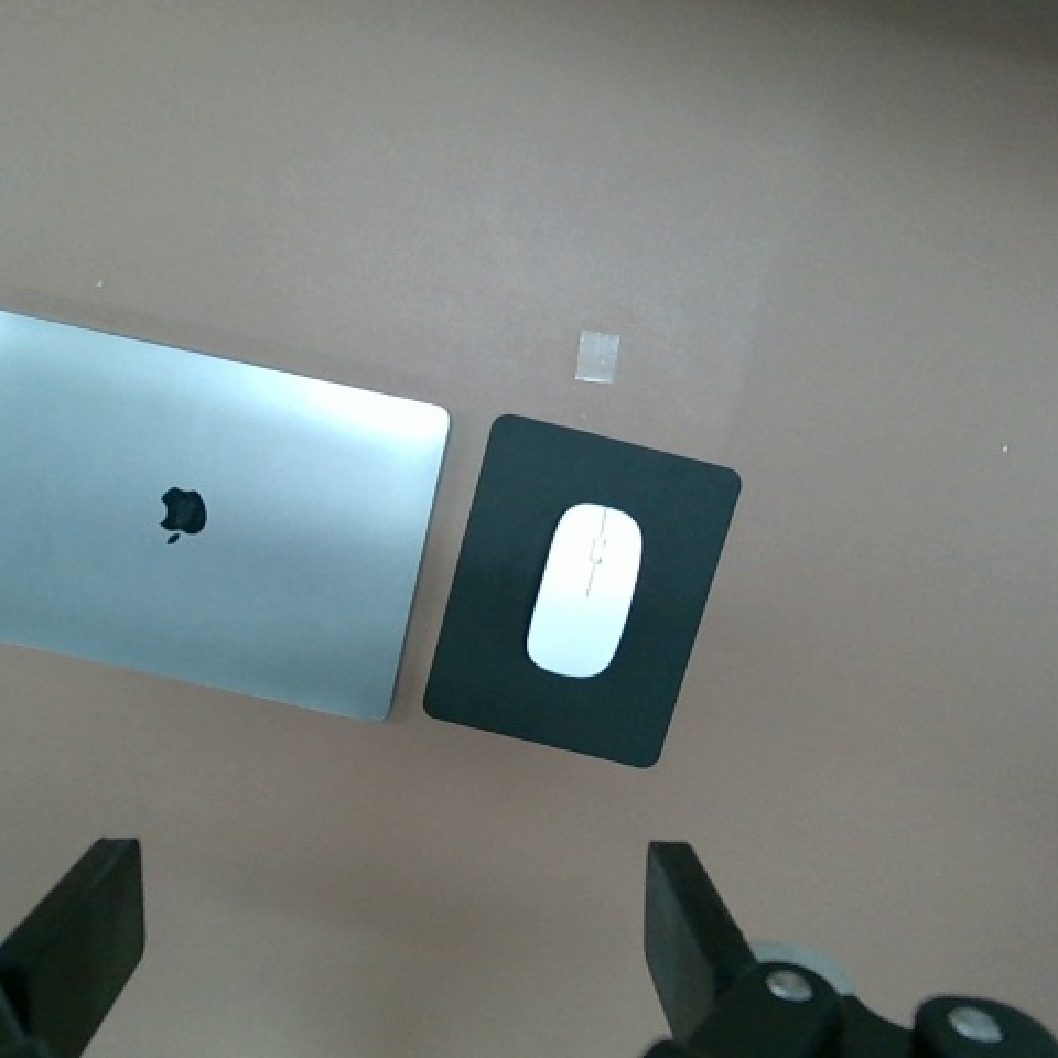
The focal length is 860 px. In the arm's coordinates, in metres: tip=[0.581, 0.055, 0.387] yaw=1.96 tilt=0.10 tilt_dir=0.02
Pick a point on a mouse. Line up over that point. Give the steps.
Mouse: at (598, 545)
Going straight down, the gripper lands at: (455, 524)
Offset right in the picture ≈ 0.091 m
Offset up in the picture ≈ -0.015 m
Picture right, in the arm's axes = (cos(yaw), sin(yaw)) = (cos(1.96), sin(1.96)) = (-0.379, 0.925)
Picture up, in the arm's axes = (-sin(yaw), cos(yaw)) = (-0.925, -0.379)
Move = offset right * picture right + offset up * picture up = 0.091 * (-0.379, 0.925) + (-0.015) * (-0.925, -0.379) = (-0.021, 0.090) m
Target = tip + move = (0.581, 0.055) + (-0.021, 0.090) = (0.560, 0.145) m
Distance to move = sqrt((-0.021)^2 + 0.090^2) = 0.092 m
Lined up already (within 0.02 m)? 0.092 >= 0.02, so no
